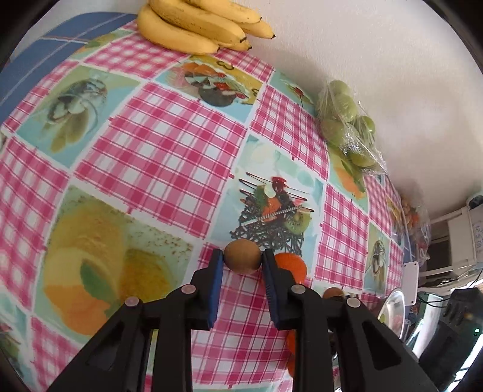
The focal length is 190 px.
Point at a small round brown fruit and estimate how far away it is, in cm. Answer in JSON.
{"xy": [242, 255], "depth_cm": 11.9}
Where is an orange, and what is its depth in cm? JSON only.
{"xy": [290, 261], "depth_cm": 13.3}
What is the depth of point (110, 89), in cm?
12.8
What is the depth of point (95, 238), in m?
0.10
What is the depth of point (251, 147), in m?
0.18
